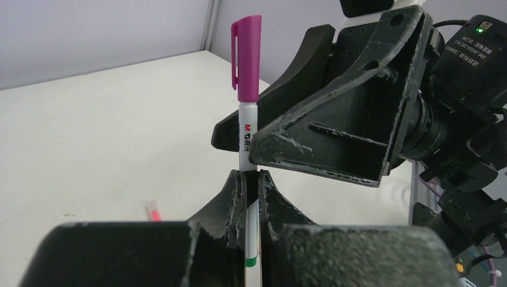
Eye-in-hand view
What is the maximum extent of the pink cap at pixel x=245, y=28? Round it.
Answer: 0.04 m.
